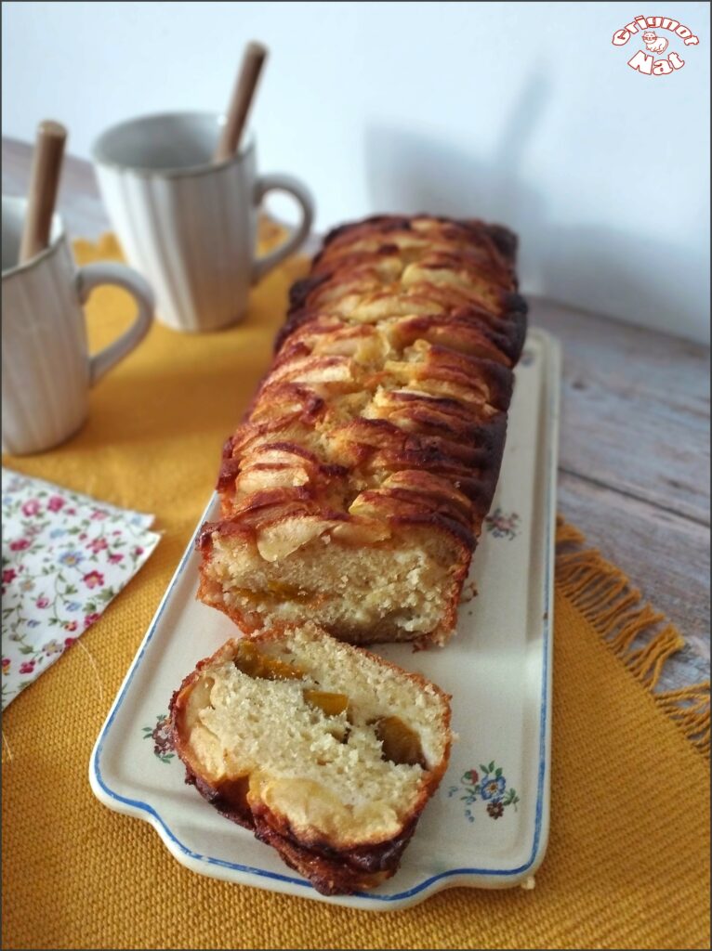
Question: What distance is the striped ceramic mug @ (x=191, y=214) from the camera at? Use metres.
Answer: 0.606

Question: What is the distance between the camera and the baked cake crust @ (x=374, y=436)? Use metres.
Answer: 0.465

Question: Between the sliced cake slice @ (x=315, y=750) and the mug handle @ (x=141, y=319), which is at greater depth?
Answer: mug handle

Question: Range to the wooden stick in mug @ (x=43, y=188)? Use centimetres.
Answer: 52.6

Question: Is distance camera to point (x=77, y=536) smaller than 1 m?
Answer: yep

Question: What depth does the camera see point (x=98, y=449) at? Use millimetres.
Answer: 582

